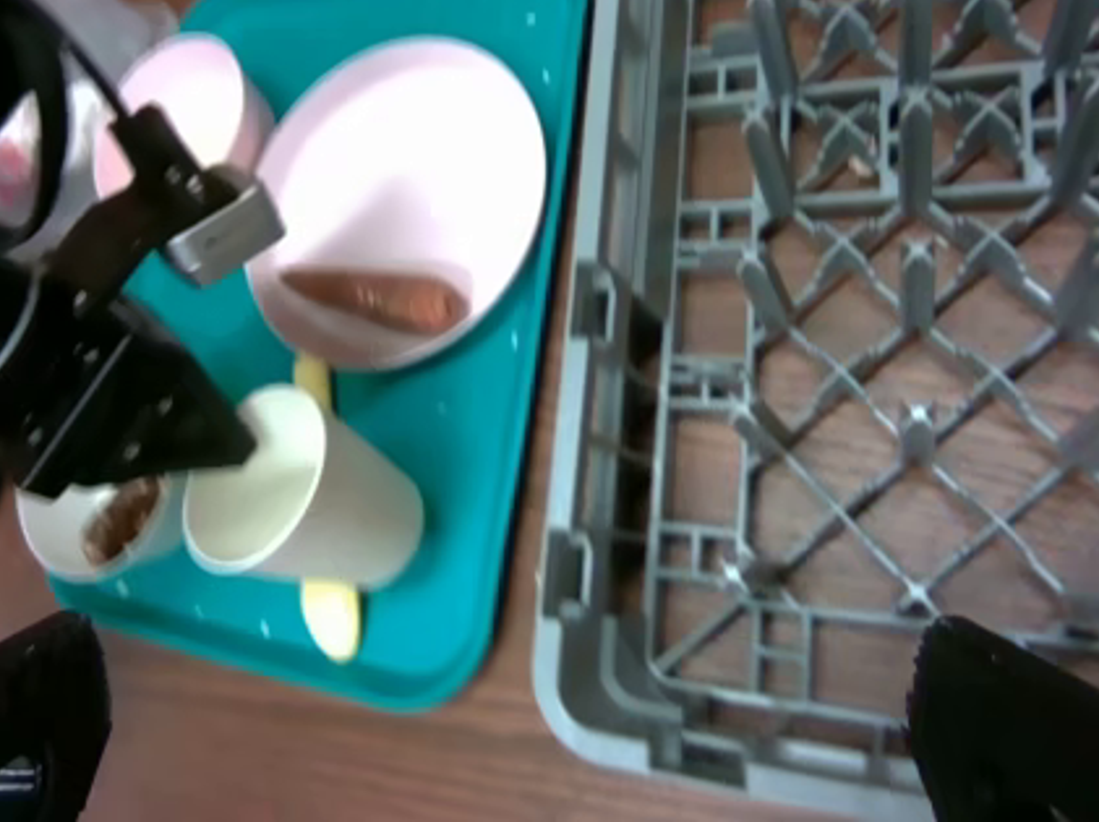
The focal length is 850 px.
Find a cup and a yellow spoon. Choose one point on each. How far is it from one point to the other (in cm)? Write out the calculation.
Cup: at (309, 512), depth ≈ 32.5 cm
Yellow spoon: at (332, 604), depth ≈ 41.6 cm
Offset in the image plane ≈ 6.4 cm
Depth offset = 41.6 - 32.5 = 9.1 cm
Straight-line distance = sqrt(offset in the image plane^2 + depth offset^2) = sqrt(6.4^2 + 9.1^2) = 11.1 cm
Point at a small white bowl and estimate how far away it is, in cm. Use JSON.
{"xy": [53, 520], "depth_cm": 47.5}
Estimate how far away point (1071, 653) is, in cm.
28.9
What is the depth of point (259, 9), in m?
0.560
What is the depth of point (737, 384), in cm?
35.6
